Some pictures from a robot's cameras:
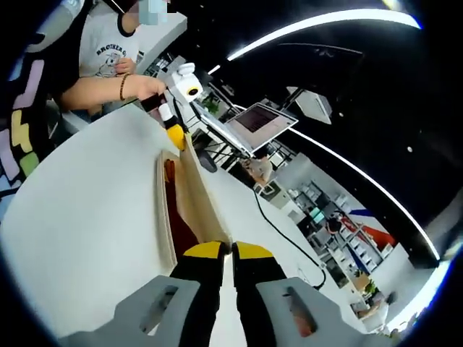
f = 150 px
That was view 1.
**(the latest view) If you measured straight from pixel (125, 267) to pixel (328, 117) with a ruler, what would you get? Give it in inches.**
approx 132.7 inches

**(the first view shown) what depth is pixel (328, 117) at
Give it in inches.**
It's roughly 96.7 inches from the lens.

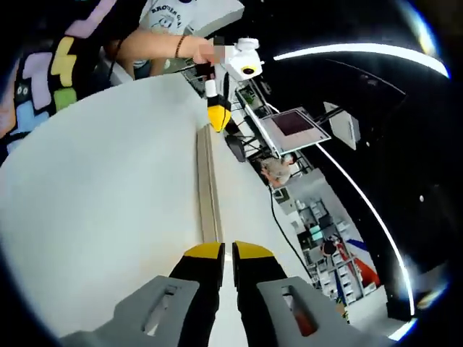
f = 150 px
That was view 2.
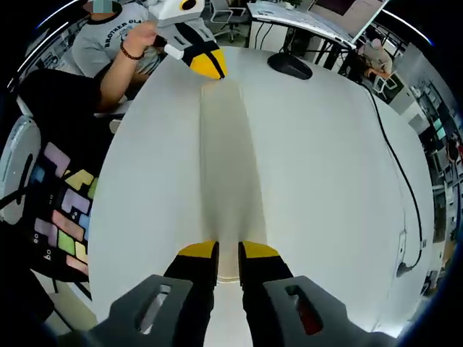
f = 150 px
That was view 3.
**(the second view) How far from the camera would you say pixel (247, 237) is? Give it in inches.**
10.1 inches, roughly.

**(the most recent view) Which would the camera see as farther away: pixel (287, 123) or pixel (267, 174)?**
Pixel (287, 123), I'd say.

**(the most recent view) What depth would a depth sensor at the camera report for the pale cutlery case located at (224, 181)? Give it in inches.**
It's about 6.8 inches away.

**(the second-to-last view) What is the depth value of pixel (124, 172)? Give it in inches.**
I'd estimate 4.2 inches.

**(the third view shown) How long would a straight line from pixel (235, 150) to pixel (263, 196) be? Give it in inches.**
Roughly 2.6 inches in a straight line.

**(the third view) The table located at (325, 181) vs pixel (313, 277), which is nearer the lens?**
Should be pixel (313, 277).

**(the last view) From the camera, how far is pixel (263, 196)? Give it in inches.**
Estimated at 6.7 inches.

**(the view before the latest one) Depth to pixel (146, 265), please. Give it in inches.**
Roughly 3.3 inches.

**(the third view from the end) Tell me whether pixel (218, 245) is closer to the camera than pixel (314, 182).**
Yes

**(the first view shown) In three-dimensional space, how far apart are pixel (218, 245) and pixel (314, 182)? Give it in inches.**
That's roughly 194.0 inches.

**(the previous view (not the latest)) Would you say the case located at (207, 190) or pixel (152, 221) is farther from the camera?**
The case located at (207, 190) lies farther out.

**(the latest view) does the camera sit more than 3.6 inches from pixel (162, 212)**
Yes

